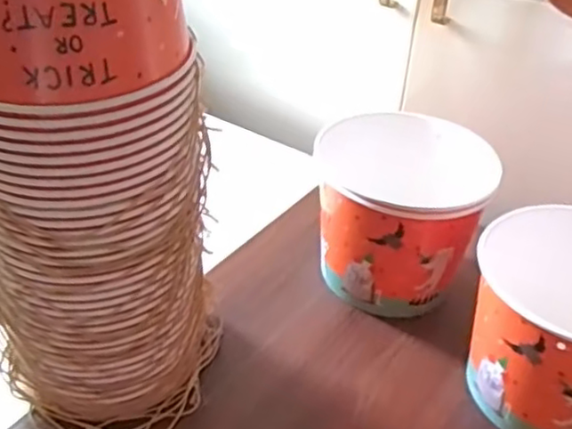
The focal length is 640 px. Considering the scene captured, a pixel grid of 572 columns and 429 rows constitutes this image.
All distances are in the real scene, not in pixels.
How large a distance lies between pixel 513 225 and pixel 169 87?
0.305 m

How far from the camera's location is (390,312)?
0.626 meters

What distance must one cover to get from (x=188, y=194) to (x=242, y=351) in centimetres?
18.5

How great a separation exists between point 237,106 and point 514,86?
1.440 feet

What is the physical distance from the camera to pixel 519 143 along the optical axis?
0.916m

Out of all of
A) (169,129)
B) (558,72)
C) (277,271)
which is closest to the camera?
(169,129)

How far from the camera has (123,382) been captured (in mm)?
497

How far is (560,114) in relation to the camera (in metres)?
0.894

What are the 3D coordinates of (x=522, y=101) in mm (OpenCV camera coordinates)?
(320, -155, 891)

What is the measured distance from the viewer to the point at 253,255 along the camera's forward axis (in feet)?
2.276

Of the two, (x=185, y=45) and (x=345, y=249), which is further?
(x=345, y=249)

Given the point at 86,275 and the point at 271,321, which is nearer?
the point at 86,275

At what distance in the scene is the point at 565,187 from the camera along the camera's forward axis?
92.5 centimetres

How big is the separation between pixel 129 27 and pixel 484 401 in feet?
1.327

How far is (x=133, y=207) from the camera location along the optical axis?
420 mm

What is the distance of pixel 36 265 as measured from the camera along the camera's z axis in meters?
0.428

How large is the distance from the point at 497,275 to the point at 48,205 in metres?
0.328

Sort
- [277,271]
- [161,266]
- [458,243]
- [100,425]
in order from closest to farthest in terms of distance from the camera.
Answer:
[161,266] < [100,425] < [458,243] < [277,271]

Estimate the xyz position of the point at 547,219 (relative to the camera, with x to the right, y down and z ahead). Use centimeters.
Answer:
(21.7, 0.3, 55.1)

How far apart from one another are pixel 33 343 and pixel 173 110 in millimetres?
208

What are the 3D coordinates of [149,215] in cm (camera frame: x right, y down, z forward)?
(-9.3, 0.1, 43.1)

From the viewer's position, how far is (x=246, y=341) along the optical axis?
0.587 meters

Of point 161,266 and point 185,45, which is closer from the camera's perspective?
point 185,45
